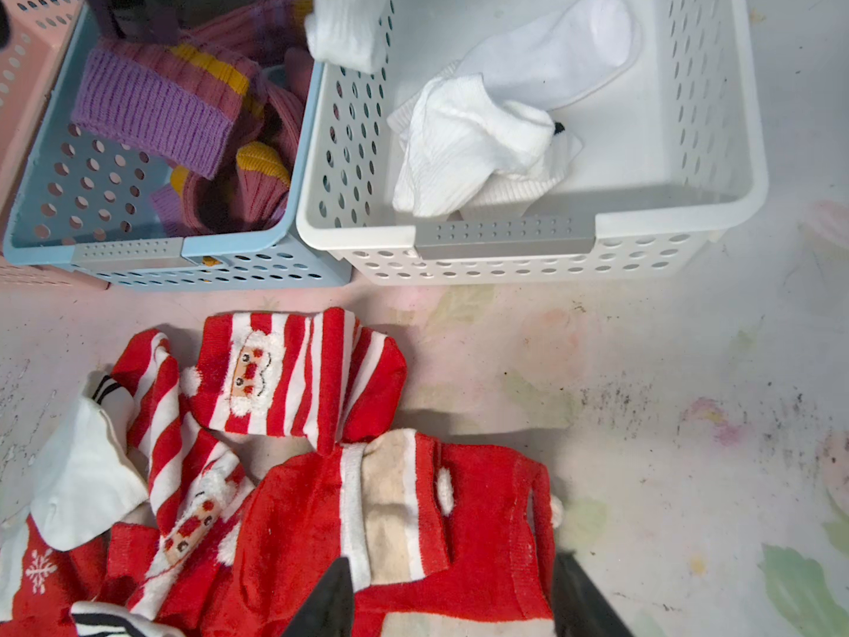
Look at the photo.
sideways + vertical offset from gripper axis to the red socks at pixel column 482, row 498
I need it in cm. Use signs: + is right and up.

2.2, -8.5

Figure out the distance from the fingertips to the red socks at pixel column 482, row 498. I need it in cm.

13.5

